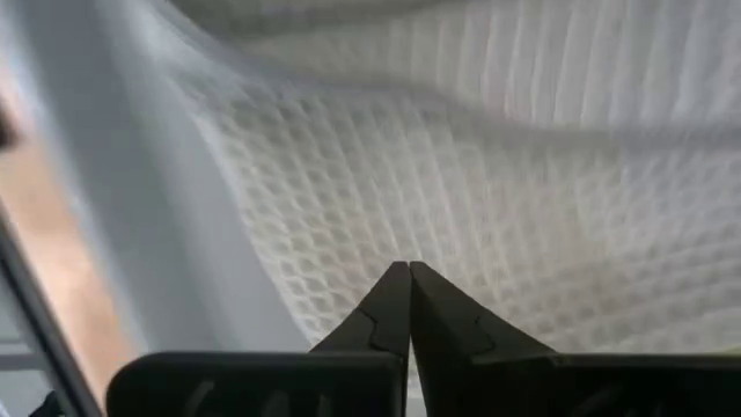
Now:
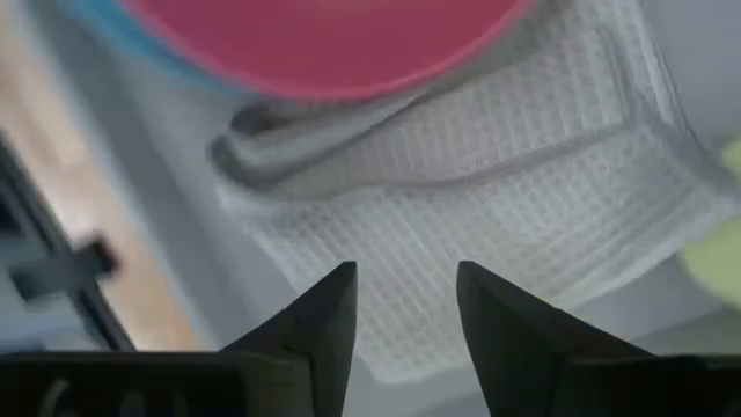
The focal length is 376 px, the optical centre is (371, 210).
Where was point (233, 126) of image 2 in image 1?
out of view
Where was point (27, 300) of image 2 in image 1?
out of view
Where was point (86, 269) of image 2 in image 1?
out of view
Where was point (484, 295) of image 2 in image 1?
on the gripper
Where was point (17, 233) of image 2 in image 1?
out of view
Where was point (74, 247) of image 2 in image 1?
out of view
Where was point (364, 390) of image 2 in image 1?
hidden
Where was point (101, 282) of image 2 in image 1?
out of view
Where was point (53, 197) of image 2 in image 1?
out of view
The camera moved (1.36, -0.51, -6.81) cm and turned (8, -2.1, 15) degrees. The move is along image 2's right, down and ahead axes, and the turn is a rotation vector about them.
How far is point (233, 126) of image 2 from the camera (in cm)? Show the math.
Match in image 1: out of view, so can't triangulate
Depth ~ 19.0 cm
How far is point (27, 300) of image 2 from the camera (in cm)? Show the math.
Match in image 1: out of view, so can't triangulate
Depth ~ 21.6 cm
